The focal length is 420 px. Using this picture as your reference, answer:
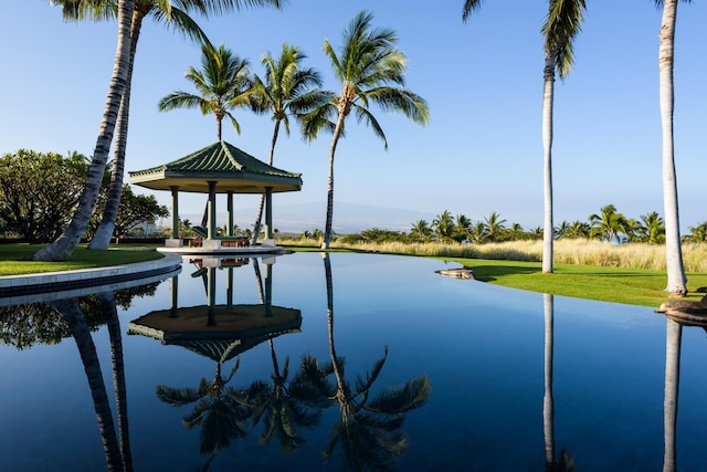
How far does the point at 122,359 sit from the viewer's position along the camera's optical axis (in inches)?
182

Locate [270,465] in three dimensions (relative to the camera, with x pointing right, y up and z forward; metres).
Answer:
(-0.50, -1.38, 2.56)

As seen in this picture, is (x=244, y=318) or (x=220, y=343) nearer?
(x=220, y=343)

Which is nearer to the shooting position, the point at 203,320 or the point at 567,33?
the point at 203,320

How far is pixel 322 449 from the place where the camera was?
2.80 m

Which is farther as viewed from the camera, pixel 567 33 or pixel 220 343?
pixel 567 33

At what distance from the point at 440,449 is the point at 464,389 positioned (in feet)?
3.99

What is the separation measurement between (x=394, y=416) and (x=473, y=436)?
24.7 inches

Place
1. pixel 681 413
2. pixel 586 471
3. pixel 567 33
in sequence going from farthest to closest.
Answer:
pixel 567 33
pixel 681 413
pixel 586 471

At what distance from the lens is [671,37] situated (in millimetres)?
10141

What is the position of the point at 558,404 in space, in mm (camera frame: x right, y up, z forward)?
(1752, -1436, 3629)

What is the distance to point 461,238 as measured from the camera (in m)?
54.6

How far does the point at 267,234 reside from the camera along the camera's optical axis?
885 inches

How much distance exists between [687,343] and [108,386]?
6.90 m

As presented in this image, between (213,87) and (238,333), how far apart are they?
24.4 metres

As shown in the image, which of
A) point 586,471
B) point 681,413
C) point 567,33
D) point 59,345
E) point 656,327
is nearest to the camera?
point 586,471

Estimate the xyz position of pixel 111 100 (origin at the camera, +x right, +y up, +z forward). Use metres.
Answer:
(-6.89, 3.86, 12.05)

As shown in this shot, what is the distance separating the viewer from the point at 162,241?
95.6 ft

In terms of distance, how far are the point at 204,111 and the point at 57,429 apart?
2786cm

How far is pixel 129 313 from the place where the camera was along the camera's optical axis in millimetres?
7043

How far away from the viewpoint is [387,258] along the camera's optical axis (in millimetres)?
21031

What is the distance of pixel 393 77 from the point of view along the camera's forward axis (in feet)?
78.8

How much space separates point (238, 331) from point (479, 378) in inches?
131
